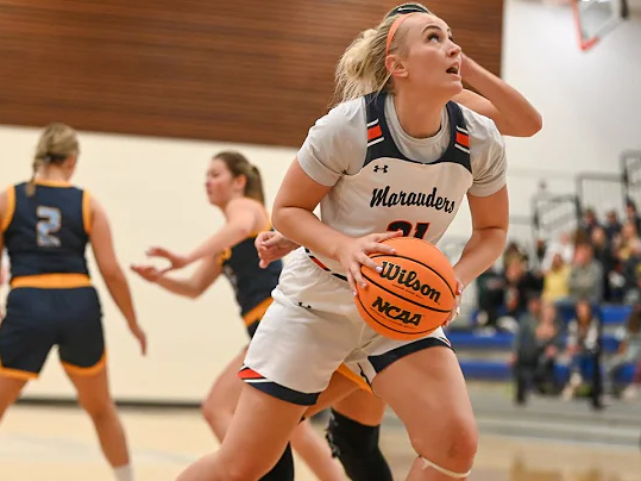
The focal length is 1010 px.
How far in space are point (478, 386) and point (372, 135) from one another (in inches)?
358

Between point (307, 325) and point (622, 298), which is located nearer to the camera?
point (307, 325)

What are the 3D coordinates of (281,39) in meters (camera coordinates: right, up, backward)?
(-0.20, 1.04, -5.29)

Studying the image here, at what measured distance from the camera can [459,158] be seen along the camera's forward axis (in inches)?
114

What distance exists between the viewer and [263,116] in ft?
17.9

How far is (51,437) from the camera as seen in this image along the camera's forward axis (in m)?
7.95

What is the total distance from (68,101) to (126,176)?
16.7 ft

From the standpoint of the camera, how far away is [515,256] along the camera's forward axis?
42.2 feet

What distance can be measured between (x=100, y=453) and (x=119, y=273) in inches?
119

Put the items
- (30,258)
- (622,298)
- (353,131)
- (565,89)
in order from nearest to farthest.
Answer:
(353,131) < (30,258) < (622,298) < (565,89)

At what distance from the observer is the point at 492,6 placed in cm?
524

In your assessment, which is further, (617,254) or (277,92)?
(617,254)

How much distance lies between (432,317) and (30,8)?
322 cm

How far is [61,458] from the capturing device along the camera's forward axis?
22.2 feet

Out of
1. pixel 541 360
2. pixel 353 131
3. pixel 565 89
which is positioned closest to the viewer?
pixel 353 131

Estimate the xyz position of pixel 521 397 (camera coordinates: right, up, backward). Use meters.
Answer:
(2.08, -1.62, -10.49)

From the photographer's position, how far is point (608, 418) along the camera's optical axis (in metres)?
9.69

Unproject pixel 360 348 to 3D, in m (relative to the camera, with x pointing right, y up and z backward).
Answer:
(0.12, -0.32, -3.02)

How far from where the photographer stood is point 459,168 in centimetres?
290

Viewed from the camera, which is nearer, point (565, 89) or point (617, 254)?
point (617, 254)

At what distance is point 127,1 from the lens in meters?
5.14

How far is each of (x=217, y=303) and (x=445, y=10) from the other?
19.2ft

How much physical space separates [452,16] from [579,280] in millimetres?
6958
